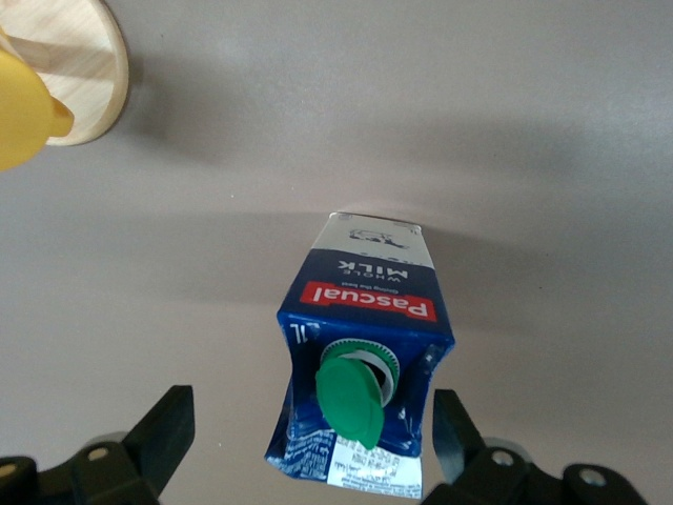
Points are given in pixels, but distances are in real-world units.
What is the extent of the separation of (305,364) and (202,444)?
0.337 meters

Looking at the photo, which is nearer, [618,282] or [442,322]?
[442,322]

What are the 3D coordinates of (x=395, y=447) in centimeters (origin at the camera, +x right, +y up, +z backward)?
(2.2, -7.5, -15.9)

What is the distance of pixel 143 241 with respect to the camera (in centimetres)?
36.4

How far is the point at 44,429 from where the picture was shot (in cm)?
44.8

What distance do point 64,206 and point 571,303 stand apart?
0.450m

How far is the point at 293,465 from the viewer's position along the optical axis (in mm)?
167

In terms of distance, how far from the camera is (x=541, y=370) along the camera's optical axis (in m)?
0.365

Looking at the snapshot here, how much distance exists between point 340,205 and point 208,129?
12.2cm

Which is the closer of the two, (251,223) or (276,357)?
(251,223)

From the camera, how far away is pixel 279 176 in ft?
1.093

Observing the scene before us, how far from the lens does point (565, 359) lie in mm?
359

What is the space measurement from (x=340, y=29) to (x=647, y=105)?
22.8 centimetres

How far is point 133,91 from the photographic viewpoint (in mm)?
323

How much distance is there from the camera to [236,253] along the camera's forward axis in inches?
14.11

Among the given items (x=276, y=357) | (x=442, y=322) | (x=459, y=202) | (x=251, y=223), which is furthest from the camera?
(x=276, y=357)

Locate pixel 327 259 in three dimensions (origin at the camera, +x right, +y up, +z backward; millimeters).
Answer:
(-7, -1, -222)

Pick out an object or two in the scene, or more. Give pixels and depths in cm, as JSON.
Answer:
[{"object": "carton", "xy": [364, 378], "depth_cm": 14.4}]
